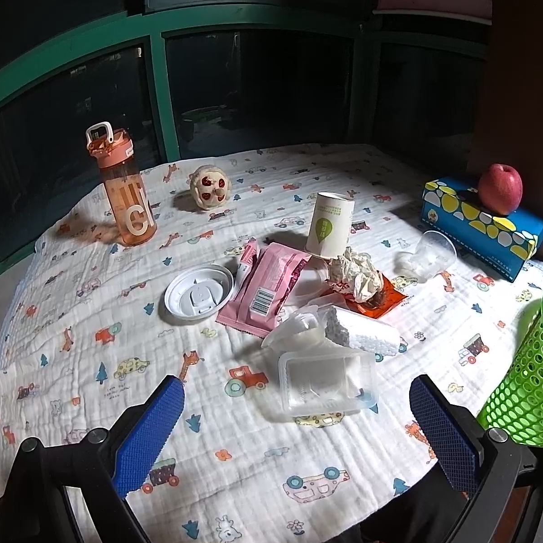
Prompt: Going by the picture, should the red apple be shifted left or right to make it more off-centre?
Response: right

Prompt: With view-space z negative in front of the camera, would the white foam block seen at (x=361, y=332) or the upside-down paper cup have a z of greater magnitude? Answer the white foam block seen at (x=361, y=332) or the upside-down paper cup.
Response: the upside-down paper cup

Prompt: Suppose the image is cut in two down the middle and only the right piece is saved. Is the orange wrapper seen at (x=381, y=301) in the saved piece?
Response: yes

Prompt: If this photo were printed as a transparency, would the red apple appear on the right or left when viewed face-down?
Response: left

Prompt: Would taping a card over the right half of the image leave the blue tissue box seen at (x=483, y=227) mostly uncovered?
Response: no

